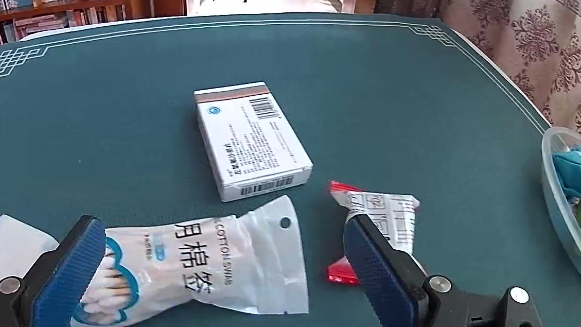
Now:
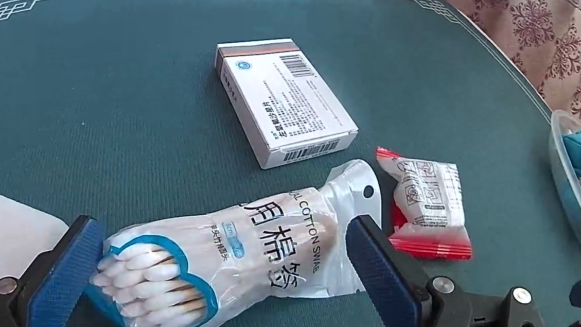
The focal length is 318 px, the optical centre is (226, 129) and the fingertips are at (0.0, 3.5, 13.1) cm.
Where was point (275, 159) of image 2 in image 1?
[230, 194]
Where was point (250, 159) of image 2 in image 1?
[213, 193]
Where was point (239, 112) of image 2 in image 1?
[208, 151]
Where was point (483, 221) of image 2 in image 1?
[451, 248]
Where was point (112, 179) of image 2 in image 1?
[98, 207]
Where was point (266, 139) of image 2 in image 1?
[222, 177]
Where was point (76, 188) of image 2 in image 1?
[69, 213]
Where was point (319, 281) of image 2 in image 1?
[245, 297]
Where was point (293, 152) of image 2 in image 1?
[248, 187]
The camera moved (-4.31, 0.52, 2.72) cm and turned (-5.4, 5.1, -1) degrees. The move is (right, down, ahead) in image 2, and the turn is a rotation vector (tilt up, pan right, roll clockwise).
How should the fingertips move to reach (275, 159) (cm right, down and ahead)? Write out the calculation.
In image 1: (230, 194)
Lens distortion: small
Without the rotation = (230, 194) rotated by (5.4, -5.1, 1) degrees = (201, 163)
Disparity in x = 201 - 275 = -74 px
Pixels from centre = 201 - 226 = -25 px
Depth = (focal length * move right - pixels from centre * move ahead) / disparity = (318 * (-4.31) - (-25) * 2.72) / (-74) = (-1370.58 - (-68)) / (-74) = -1302.58 / (-74) = 17.6 cm
Right of the camera = (x - centre x) * depth / focal length = (275 - 226) * 17.6 / 318 = 2.7 cm
Down from the camera = (y - centre y) * depth / focal length = (159 - 129) * 17.6 / 318 = 1.7 cm
Offset = (right, down, depth) - fingertips = (2.7, 1.7, 17.6) - (0.0, 3.5, 13.1) = (2.7, -1.8, 4.5) cm
Is that point where the fingertips would close? no
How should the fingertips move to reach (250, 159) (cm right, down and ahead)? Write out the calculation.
In image 1: (213, 193)
Lens distortion: small
Without the rotation = (213, 193) rotated by (5.4, -5.1, 1) degrees = (184, 162)
Disparity in x = 184 - 250 = -66 px
Pixels from centre = 184 - 226 = -42 px
Depth = (focal length * move right - pixels from centre * move ahead) / disparity = (318 * (-4.31) - (-42) * 2.72) / (-66) = (-1370.58 - (-114.24)) / (-66) = -1256.34 / (-66) = 19.0 cm
Right of the camera = (x - centre x) * depth / focal length = (250 - 226) * 19.0 / 318 = 1.4 cm
Down from the camera = (y - centre y) * depth / focal length = (159 - 129) * 19.0 / 318 = 1.8 cm
Offset = (right, down, depth) - fingertips = (1.4, 1.8, 19.0) - (0.0, 3.5, 13.1) = (1.4, -1.7, 5.9) cm
Is that point where the fingertips would close? no
